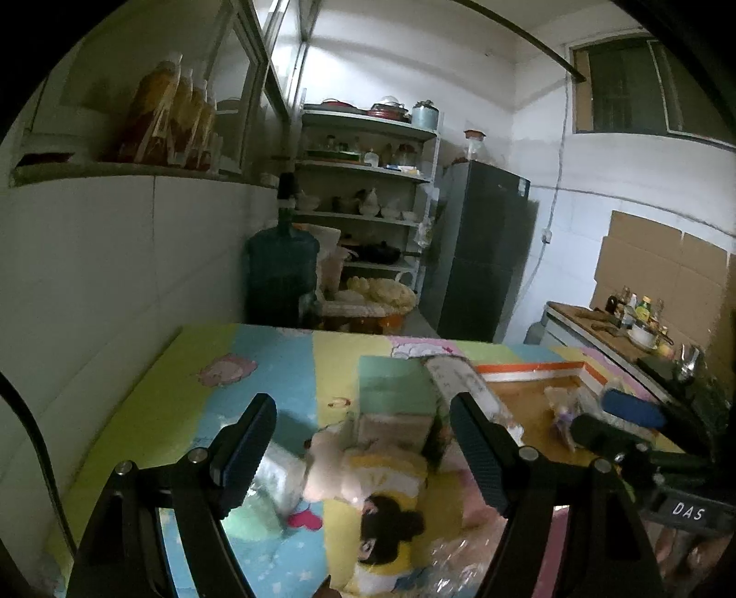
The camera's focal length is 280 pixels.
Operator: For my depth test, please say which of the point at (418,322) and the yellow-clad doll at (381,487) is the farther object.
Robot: the point at (418,322)
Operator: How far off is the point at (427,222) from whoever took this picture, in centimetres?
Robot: 188.5 centimeters
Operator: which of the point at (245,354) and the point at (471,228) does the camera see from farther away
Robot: the point at (471,228)
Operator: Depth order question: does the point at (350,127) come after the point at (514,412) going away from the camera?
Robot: yes
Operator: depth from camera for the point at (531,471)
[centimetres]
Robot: 6.2 centimeters
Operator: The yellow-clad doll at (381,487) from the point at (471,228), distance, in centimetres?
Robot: 194.0 centimeters
